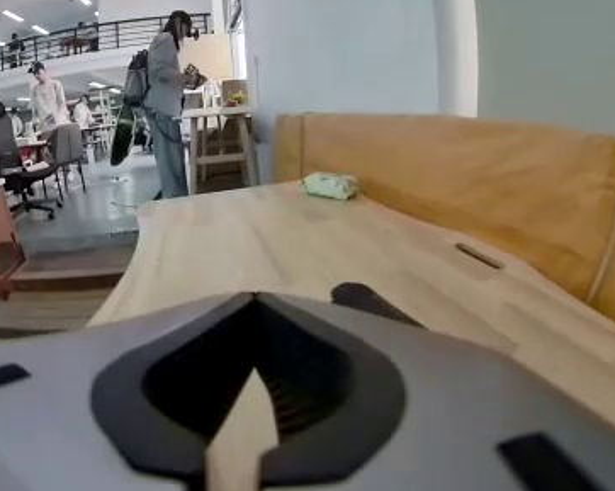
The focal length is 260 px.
[request] Need the farther of pixel [493, 204] and pixel [304, 95] from the camera.
A. pixel [304, 95]
B. pixel [493, 204]
[reply] A
[request] Guess how far pixel [445, 260] is from the lens.
A. 516 mm
B. 800 mm
[reply] A
[request] Depth reading at pixel [400, 31]?
A. 568 mm
B. 386 mm
[reply] A
[request] Tell me how far into the scene pixel [379, 99] sits, measured from the camera.
A. 2348 mm
B. 4148 mm
C. 753 mm
D. 1330 mm
[reply] C
[request] Estimate the distance from the camera to pixel [396, 259].
A. 532 mm
B. 993 mm
C. 285 mm
[reply] A
[request] What's the camera's distance to pixel [462, 9]?
A. 467 mm
B. 1026 mm
C. 2255 mm
[reply] A
[request] Let me check the distance from pixel [379, 99] to pixel [396, 259].
A. 548 mm
B. 150 mm
C. 355 mm
D. 231 mm
[reply] A
[request] How far apart, point to point, are pixel [400, 31] and pixel [304, 95]?
A. 729 mm
B. 1460 mm
[reply] A
